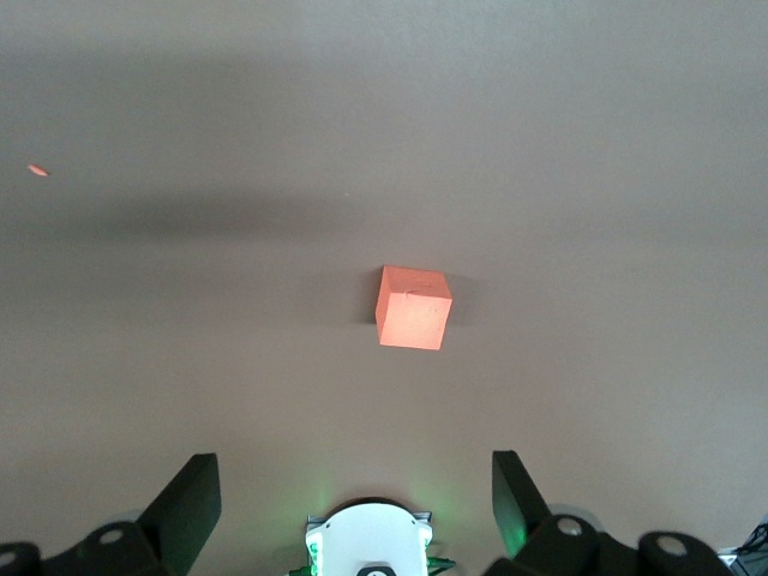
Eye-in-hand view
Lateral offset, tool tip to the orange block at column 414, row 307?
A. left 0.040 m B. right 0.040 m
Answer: B
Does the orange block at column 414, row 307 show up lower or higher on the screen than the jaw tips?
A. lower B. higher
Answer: B
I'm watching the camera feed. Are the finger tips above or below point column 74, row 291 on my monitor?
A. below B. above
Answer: A
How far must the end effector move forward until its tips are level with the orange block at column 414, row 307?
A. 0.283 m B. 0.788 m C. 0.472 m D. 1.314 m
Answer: A
